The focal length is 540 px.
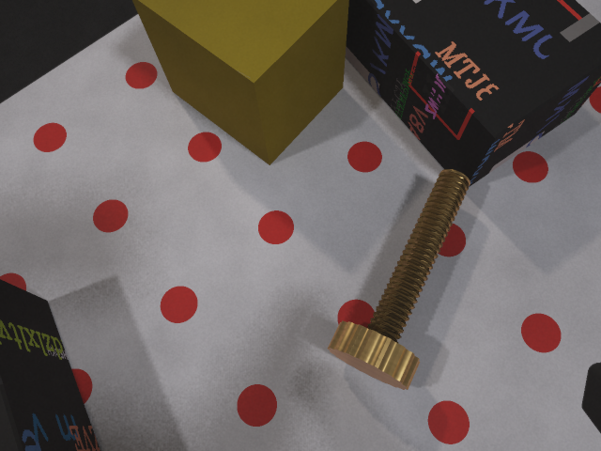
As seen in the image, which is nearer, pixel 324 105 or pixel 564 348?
pixel 564 348

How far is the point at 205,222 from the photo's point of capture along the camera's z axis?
212 millimetres

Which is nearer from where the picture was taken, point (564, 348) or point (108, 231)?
point (564, 348)

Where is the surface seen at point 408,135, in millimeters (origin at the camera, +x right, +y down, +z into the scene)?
(44, -37, 222)

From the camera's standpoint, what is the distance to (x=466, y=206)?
0.692 ft

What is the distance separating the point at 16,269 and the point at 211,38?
116 mm

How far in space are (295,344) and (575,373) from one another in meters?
0.10

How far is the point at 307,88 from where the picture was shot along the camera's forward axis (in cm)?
20.2

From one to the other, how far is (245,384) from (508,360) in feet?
0.30

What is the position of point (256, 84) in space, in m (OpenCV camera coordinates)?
(-0.014, -0.044, 0.169)

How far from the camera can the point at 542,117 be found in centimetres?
19.0

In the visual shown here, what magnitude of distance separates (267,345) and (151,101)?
11.5 cm

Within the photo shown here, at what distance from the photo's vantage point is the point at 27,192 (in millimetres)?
219

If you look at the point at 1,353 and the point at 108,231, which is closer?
the point at 1,353

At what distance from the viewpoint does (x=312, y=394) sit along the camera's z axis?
189 mm

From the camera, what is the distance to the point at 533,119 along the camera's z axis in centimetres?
18.4

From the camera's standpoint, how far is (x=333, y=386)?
190 mm
